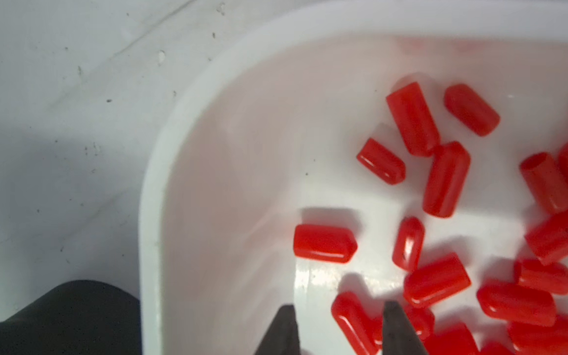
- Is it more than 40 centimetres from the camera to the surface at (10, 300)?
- no
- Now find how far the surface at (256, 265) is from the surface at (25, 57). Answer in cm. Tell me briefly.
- The surface at (256, 265) lies at a distance from the surface at (25, 57) of about 14.0 centimetres.
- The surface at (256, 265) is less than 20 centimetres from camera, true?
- yes
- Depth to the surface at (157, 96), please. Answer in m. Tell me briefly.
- The range from the camera to the surface at (157, 96) is 0.148 metres.
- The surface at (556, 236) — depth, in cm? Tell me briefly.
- The z-distance from the camera to the surface at (556, 236) is 9.8 centimetres.
